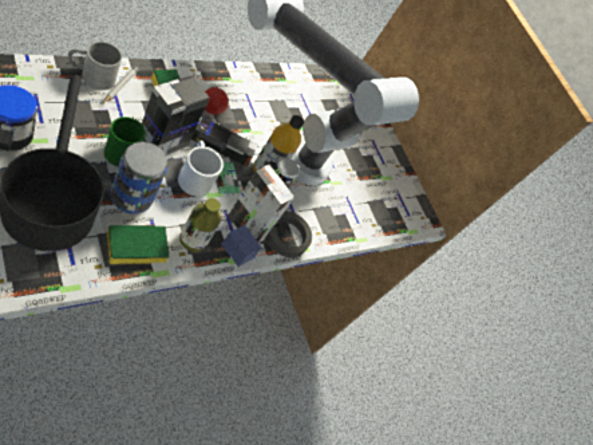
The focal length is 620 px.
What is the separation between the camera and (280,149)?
1375mm

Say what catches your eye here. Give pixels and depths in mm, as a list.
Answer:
- block (241,245): 1289 mm
- pot (51,191): 1236 mm
- card (228,180): 1425 mm

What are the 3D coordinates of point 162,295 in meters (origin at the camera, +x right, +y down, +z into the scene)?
(-0.458, 0.247, 2.181)

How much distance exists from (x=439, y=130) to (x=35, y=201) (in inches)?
38.37

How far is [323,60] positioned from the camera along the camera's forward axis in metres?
1.32

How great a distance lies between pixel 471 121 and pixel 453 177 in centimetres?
15.7

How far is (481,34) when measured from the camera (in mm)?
1441

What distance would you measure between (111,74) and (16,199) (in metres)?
0.35

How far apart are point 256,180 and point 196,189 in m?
0.17

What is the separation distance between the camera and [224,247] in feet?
4.36

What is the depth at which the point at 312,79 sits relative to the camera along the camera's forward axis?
67.89 inches

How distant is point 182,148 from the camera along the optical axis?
4.651ft

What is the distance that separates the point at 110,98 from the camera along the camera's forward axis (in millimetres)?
1398

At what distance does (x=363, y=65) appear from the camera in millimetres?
1278

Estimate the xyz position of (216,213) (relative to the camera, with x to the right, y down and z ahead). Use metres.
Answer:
(-0.155, -0.019, 1.218)
